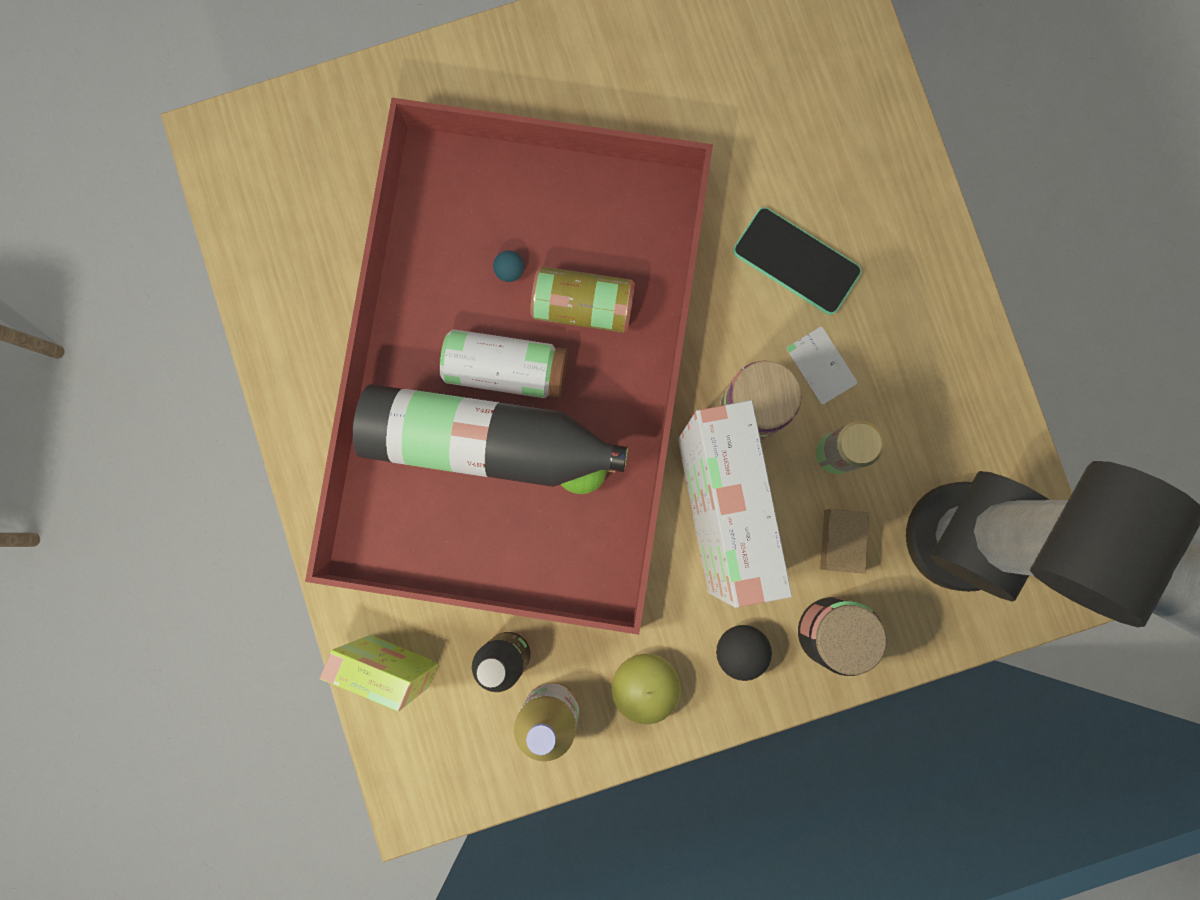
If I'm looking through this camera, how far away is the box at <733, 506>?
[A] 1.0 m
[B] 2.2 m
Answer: A
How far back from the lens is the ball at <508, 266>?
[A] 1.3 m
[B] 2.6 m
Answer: A
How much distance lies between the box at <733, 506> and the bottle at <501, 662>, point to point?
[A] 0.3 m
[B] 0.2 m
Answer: A
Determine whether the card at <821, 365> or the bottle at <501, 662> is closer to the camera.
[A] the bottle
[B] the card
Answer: A
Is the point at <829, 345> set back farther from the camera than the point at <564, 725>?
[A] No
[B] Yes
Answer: B
